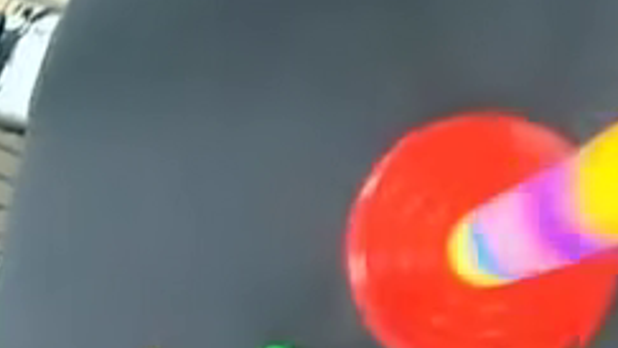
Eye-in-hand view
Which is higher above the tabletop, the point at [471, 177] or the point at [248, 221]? The point at [471, 177].
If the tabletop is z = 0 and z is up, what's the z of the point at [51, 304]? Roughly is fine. 0cm.
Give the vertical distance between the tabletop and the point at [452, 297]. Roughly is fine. 2cm.
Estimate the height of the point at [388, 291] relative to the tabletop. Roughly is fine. 2cm.
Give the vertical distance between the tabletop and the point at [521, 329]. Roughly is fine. 2cm.
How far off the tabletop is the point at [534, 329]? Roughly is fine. 2cm.
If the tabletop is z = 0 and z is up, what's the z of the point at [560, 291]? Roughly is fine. 2cm.
